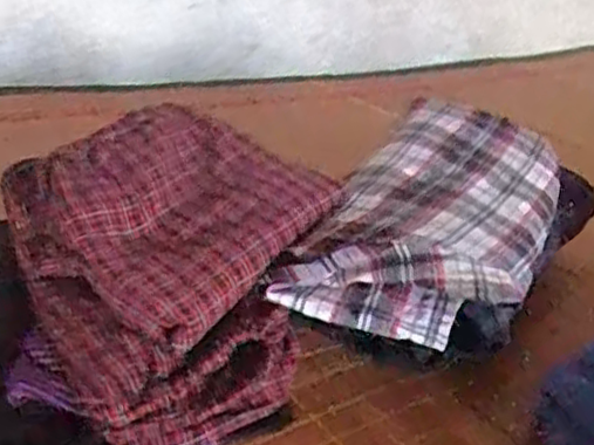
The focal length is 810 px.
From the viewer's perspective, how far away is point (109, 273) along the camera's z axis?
0.551m

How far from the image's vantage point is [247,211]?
58.1 centimetres

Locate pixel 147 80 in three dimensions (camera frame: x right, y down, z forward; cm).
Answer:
(-26.3, -24.9, 142.5)

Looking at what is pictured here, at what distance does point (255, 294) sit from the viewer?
545 mm

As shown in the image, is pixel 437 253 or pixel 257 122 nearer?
pixel 437 253

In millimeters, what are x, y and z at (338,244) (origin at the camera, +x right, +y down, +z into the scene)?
(28, 15, 553)

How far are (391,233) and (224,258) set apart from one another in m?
0.116

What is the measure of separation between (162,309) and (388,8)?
1095 mm

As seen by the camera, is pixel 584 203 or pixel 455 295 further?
pixel 584 203

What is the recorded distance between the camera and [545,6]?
1.728 m

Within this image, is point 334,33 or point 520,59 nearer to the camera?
point 334,33

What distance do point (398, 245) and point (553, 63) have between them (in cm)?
141.5

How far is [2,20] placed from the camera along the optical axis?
4.159 feet

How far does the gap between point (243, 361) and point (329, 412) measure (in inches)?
3.82

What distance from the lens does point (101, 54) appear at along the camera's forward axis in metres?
1.382

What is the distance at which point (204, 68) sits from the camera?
1.445 m

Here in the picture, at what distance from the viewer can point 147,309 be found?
20.67 inches

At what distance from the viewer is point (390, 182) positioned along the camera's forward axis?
617 millimetres

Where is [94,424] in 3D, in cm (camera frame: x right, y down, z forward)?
(-12.2, 12.2, 48.8)

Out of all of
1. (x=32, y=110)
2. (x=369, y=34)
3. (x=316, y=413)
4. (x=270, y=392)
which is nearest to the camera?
(x=270, y=392)

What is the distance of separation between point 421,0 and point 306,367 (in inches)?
42.31

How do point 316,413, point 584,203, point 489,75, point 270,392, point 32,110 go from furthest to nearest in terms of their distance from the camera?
point 489,75
point 32,110
point 584,203
point 316,413
point 270,392

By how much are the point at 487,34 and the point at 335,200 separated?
4.038ft
